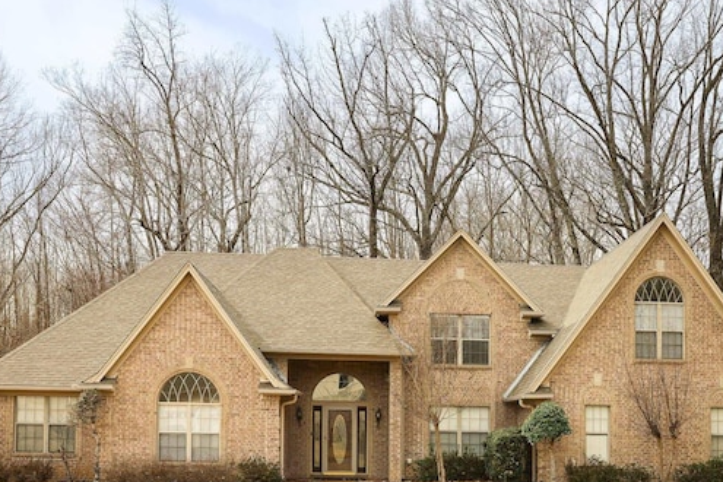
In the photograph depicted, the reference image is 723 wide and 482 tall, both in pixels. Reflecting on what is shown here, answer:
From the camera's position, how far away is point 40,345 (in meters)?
29.4

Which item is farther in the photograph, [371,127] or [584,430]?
[371,127]

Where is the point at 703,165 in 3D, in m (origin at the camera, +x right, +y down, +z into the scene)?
(12.51, -2.76, 39.20)

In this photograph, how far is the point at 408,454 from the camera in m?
28.8

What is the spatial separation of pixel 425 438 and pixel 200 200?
2125 centimetres

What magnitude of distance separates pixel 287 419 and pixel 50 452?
612cm

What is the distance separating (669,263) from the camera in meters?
28.4

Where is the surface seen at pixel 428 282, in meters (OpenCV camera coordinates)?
(1.86, 1.15, 29.86)

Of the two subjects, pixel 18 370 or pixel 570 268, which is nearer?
pixel 18 370

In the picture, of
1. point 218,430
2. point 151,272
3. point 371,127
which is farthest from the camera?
point 371,127

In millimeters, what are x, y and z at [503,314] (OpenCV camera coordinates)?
(3931, 2047, 29911)

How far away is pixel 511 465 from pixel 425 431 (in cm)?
299

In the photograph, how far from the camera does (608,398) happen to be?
27699 millimetres

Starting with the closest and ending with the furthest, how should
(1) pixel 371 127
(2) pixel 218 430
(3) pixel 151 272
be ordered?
(2) pixel 218 430, (3) pixel 151 272, (1) pixel 371 127

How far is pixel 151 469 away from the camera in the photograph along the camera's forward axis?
2644 centimetres

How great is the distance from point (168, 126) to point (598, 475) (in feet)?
88.1

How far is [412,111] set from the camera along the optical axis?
45.6 m

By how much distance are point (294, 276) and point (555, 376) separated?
8.47 metres

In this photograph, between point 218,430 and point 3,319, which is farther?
point 3,319

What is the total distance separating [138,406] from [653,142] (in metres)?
24.0

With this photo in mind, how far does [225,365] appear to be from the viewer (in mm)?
27125

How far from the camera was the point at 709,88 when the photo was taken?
39.1 m

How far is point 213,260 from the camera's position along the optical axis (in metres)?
33.4
